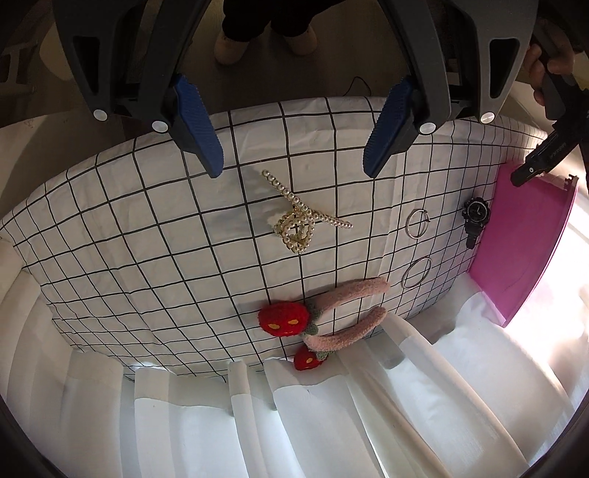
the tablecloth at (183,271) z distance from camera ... 22.9 cm
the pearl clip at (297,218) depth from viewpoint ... 21.2 cm
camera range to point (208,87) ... 64.8 cm
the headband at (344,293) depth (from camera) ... 28.9 cm
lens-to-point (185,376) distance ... 33.5 cm
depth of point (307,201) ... 22.5 cm
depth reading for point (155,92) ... 5.3 cm
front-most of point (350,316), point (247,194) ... Point (247,194)
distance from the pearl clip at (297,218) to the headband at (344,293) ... 14.1 cm
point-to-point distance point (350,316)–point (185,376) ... 33.9 cm
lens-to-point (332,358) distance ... 35.8 cm
